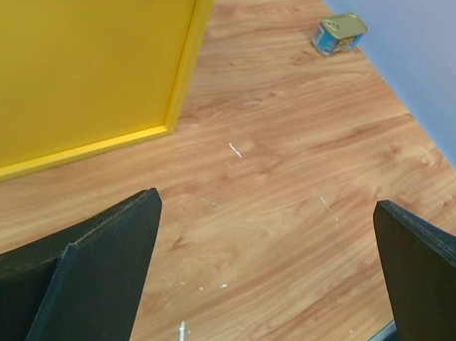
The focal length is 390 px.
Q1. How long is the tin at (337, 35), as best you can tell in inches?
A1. 4.4

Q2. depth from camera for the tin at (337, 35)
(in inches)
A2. 27.3

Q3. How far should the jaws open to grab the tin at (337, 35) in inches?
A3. 2.6

